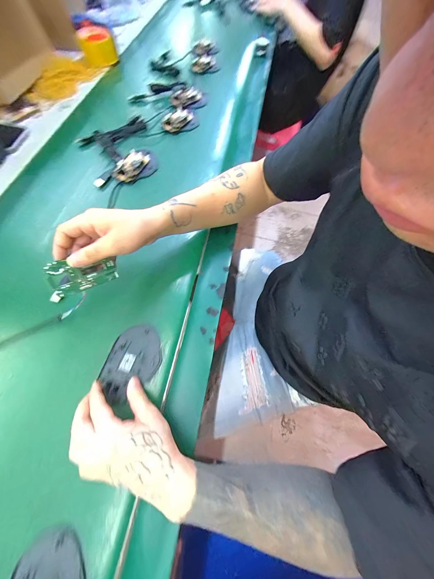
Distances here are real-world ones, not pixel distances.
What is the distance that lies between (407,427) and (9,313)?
511 millimetres

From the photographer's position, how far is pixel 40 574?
0.220 metres

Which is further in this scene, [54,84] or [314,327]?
[54,84]

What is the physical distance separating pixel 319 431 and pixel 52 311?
1226mm

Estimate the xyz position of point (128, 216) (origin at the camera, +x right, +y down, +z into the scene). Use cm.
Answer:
(-11.6, -9.6, 27.3)

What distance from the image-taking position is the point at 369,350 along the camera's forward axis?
0.186 m

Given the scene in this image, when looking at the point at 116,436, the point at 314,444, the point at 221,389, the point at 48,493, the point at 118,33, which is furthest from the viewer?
the point at 314,444

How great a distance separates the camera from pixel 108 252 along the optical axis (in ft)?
0.857

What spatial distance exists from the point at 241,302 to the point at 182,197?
314 millimetres

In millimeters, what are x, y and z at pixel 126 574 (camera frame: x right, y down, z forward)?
(-98, 309, 226)

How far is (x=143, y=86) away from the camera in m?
0.580

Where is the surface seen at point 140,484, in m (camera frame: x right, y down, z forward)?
(-0.077, 0.196, 0.209)

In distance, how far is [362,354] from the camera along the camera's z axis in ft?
0.629

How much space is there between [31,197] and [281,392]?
2.075 feet

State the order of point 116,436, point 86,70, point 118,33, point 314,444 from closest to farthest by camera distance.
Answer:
point 116,436 < point 86,70 < point 118,33 < point 314,444

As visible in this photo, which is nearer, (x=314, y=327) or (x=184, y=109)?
(x=314, y=327)

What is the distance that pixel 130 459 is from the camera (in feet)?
0.696

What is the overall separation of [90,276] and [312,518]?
377 mm

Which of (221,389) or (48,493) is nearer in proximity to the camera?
(48,493)

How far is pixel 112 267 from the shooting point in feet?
0.982

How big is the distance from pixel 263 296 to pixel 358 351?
0.947 ft

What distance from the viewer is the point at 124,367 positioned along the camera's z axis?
0.988 ft

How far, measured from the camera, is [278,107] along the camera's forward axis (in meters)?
1.008
